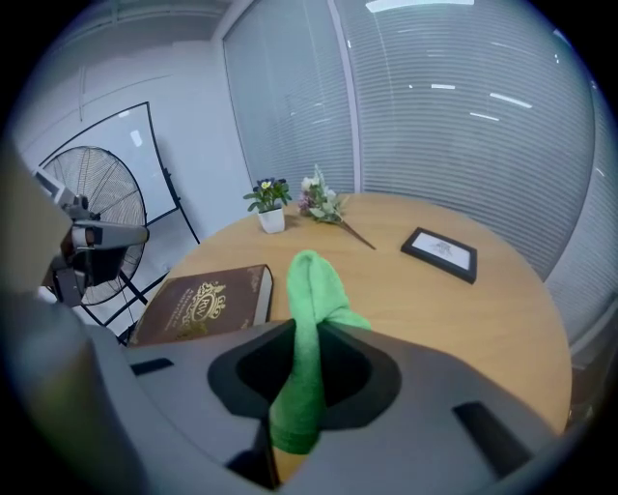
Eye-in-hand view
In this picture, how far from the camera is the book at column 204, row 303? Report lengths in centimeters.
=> 16.8
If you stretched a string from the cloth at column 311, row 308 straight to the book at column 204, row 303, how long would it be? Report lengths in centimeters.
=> 16.1
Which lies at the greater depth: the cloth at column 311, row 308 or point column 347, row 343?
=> cloth at column 311, row 308
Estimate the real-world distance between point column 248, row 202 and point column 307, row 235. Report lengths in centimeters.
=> 140.0
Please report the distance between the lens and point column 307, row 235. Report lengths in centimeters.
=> 37.5
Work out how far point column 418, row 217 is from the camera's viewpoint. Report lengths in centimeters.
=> 38.6
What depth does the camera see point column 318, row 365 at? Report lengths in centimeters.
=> 9.2
